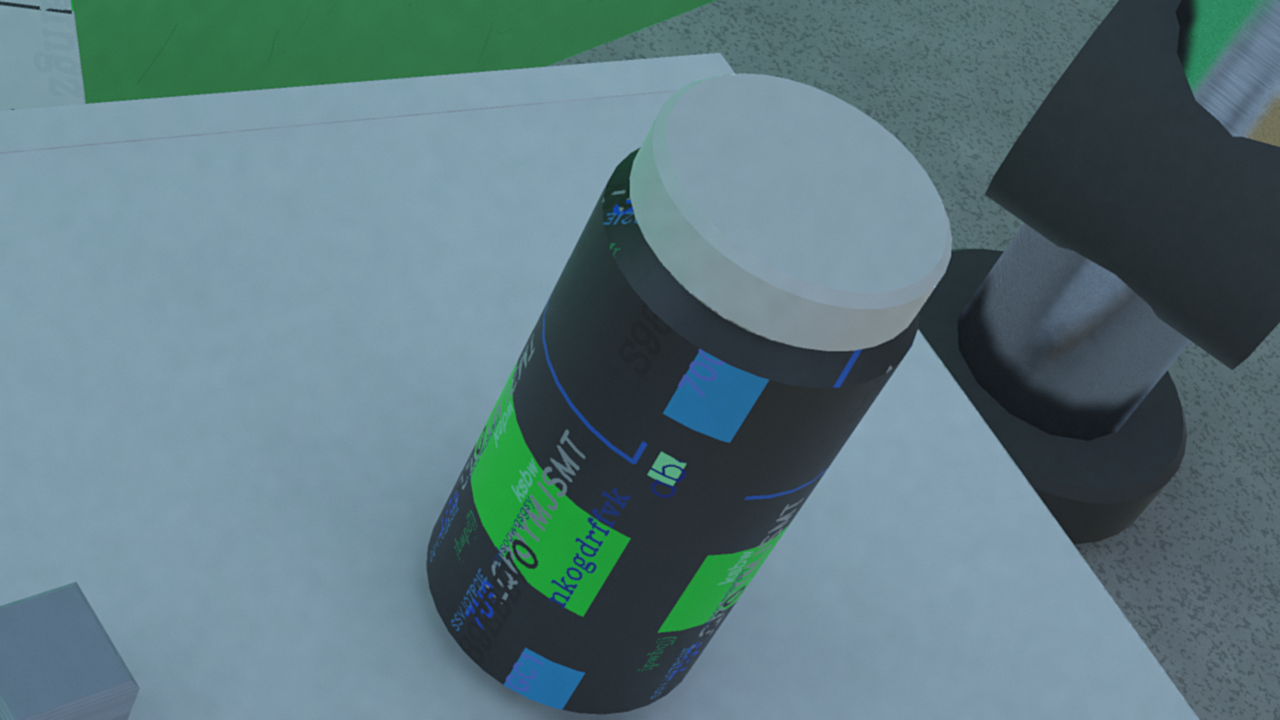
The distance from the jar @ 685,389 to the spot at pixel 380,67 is 40in.
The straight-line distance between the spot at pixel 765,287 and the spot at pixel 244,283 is 7in.
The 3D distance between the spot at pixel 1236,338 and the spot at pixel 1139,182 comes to 3in.
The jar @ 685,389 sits 15in from the camera.
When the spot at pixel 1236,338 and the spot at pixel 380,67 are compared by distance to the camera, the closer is the spot at pixel 1236,338.
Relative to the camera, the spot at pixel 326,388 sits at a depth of 19in.
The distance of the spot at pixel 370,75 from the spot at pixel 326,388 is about 35in.
